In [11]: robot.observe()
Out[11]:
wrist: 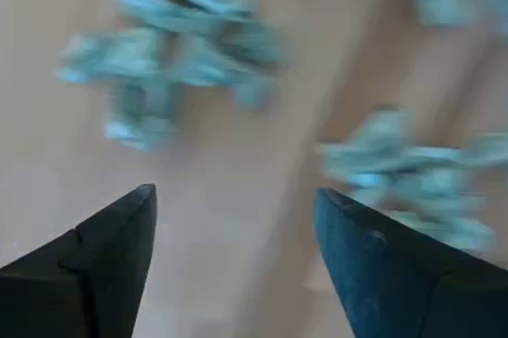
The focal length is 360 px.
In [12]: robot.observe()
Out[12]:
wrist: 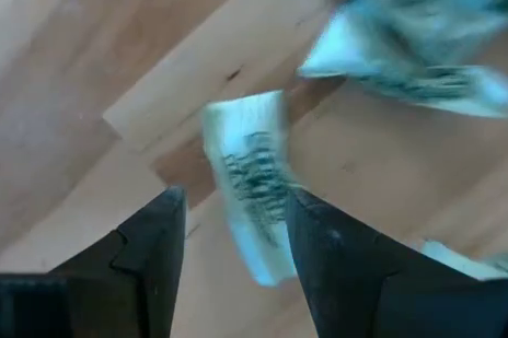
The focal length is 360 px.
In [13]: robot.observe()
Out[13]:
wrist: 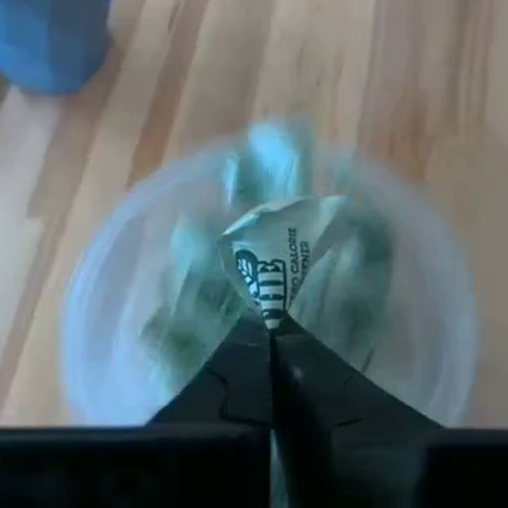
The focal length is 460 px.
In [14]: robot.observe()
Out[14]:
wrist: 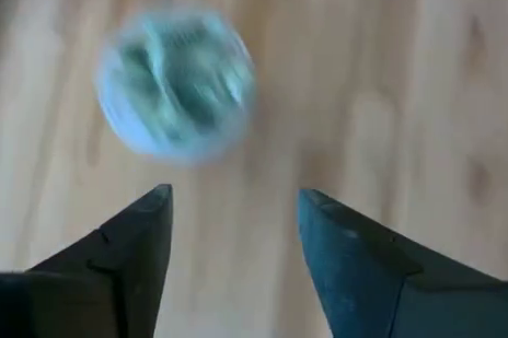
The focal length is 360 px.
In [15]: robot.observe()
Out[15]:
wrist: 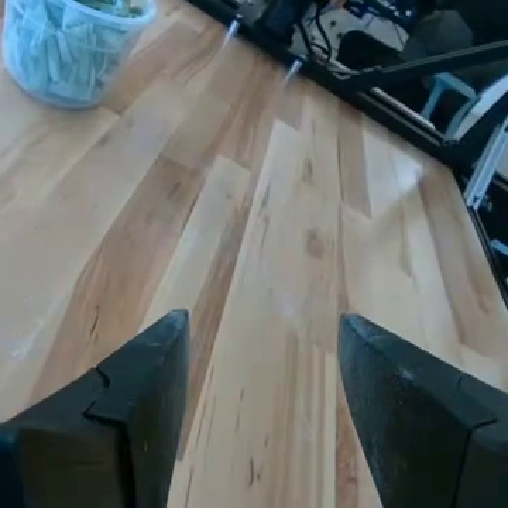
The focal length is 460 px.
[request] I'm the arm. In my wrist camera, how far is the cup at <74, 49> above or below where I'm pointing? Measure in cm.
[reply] up 8.4
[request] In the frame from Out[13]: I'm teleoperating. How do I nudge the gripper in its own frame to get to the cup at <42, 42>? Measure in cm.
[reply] left 11.2, up 8.2, forward 17.6
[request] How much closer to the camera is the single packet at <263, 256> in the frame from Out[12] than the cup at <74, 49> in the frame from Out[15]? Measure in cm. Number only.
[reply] 19.6
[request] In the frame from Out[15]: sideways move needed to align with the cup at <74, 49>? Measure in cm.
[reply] left 11.8
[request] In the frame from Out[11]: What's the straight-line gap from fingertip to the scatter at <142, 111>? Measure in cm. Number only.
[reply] 11.3
